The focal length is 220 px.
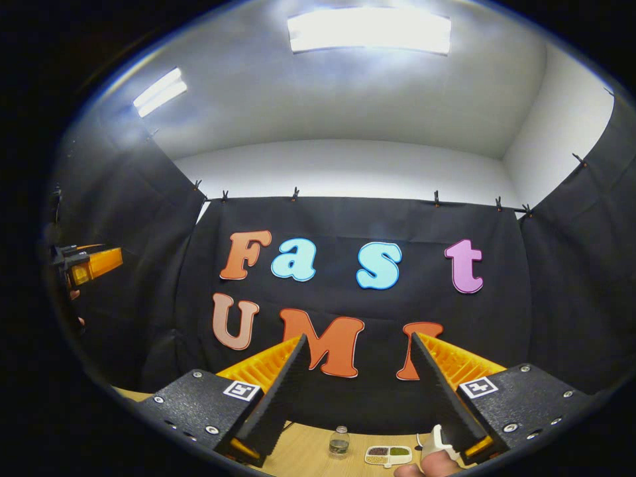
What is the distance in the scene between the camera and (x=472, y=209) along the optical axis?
80.2 centimetres

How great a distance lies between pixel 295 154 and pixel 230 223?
4.453 ft

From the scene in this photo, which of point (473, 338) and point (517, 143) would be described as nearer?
point (473, 338)

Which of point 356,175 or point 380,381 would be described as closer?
point 380,381

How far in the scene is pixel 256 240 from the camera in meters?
0.976

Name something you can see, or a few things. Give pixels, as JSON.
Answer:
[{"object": "divided dish", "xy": [388, 454]}, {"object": "small jar", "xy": [339, 442]}]

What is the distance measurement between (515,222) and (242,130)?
8.634 ft

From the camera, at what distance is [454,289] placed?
0.648 meters

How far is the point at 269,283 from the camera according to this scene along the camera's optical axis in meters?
0.851

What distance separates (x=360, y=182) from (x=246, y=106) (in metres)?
1.522

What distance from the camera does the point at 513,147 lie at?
4.549 ft

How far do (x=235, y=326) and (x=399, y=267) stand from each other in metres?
0.738

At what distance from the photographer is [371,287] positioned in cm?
74.1

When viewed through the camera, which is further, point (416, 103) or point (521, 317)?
point (416, 103)

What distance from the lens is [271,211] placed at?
1057mm

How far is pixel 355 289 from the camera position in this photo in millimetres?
750

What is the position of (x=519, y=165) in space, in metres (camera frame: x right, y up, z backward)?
(2.070, 0.942, -1.347)

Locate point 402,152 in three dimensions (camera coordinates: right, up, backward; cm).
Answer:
(82.8, 102.6, -188.4)
